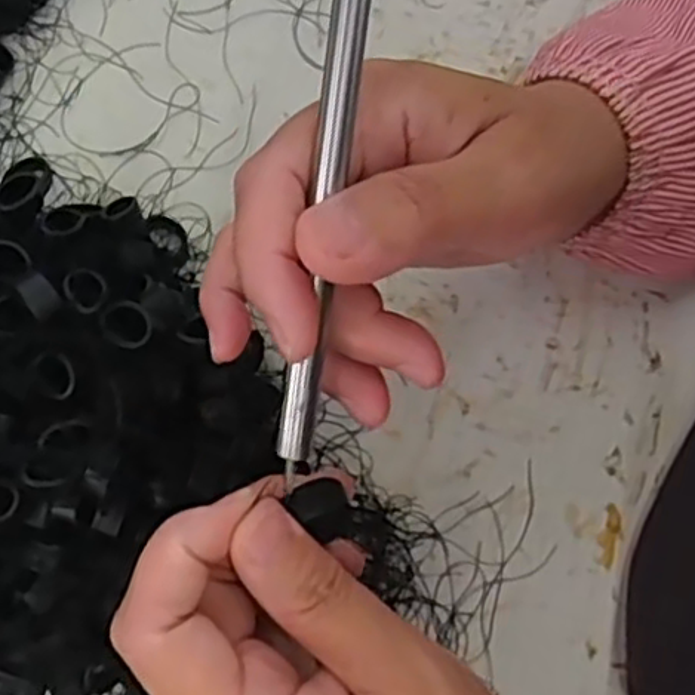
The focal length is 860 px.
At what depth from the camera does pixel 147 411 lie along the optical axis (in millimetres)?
271

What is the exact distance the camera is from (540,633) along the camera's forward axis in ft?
1.040

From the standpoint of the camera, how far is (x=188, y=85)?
1.134 feet

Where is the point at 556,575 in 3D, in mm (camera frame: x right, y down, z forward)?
(72, 79, 322)

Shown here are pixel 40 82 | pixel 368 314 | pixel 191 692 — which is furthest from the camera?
pixel 40 82

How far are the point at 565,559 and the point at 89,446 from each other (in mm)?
172

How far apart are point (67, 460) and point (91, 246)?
7.1 cm

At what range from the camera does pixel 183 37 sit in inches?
13.80

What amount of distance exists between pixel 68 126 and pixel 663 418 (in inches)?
10.13

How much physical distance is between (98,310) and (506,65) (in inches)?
8.12

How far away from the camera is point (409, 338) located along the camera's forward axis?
22.1cm

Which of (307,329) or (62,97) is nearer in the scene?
(307,329)

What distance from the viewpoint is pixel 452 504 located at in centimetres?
32.2

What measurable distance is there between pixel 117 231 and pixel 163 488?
89 millimetres

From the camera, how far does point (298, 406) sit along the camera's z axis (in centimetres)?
21.8

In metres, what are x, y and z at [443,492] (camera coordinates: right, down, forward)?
(0.034, 0.051, 0.322)

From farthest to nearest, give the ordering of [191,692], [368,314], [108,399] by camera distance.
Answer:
1. [108,399]
2. [368,314]
3. [191,692]

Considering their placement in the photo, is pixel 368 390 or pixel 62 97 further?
pixel 62 97

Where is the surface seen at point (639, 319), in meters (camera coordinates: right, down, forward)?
(0.112, -0.012, 0.346)

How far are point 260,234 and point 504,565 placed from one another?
0.577ft

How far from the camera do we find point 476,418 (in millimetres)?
330

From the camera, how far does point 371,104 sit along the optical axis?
8.11 inches

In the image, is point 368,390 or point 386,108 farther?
point 368,390
